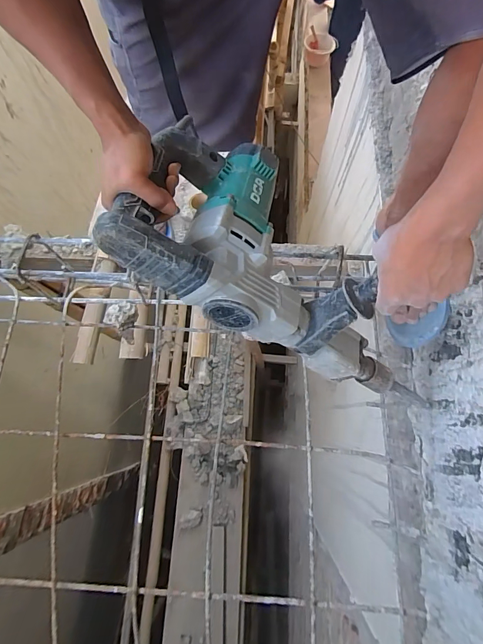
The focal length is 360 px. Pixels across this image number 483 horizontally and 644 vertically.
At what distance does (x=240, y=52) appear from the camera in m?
0.45

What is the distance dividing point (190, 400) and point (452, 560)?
2.16 m

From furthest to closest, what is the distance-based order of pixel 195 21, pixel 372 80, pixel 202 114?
1. pixel 372 80
2. pixel 202 114
3. pixel 195 21

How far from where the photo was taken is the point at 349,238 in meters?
1.20

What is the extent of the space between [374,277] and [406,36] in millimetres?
301

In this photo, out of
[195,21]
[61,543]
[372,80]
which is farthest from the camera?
[61,543]

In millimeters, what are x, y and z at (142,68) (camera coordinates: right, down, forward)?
(-155, -401, 498)

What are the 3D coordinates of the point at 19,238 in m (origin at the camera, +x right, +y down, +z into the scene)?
(-0.724, -0.289, 1.150)

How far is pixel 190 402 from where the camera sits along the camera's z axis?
2.63 meters

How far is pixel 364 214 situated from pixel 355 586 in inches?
39.83

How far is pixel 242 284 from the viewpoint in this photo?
15.77 inches

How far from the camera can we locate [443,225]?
29.1 cm

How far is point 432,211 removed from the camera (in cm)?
28.7

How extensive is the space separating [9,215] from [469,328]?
1.56 meters

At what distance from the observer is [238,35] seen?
422 millimetres

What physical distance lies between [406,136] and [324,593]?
1772 mm

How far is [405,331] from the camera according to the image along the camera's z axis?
599mm

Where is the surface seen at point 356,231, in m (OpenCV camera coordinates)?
(0.373, -0.304, 1.107)

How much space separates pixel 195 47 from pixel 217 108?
0.12 metres

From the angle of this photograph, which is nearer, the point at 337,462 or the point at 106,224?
the point at 106,224

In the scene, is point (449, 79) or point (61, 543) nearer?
point (449, 79)

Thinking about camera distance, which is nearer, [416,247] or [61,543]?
[416,247]

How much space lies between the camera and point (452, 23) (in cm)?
29.9
